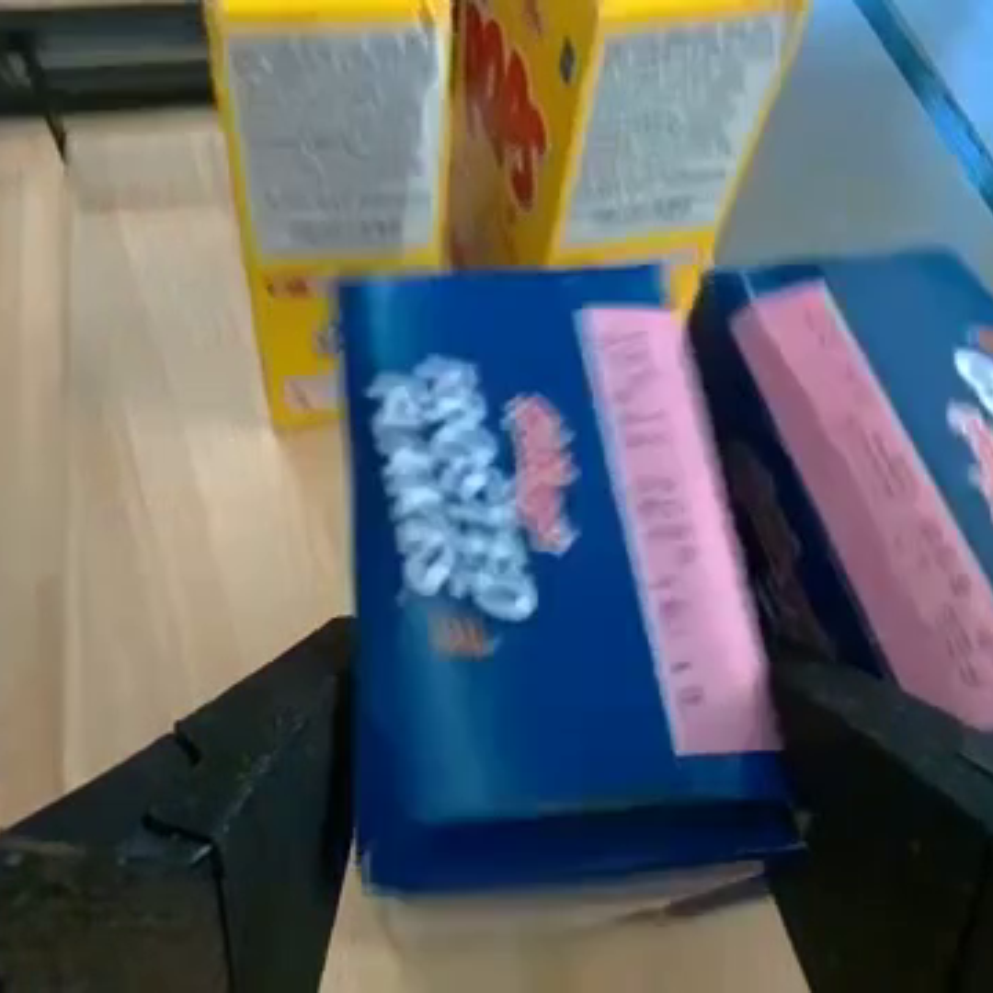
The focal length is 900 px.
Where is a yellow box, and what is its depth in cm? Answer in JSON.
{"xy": [329, 67], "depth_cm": 14.4}
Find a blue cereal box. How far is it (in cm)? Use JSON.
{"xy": [564, 671], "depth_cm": 8.3}
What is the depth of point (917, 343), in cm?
10.4
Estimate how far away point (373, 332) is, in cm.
10.2
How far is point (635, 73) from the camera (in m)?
0.154
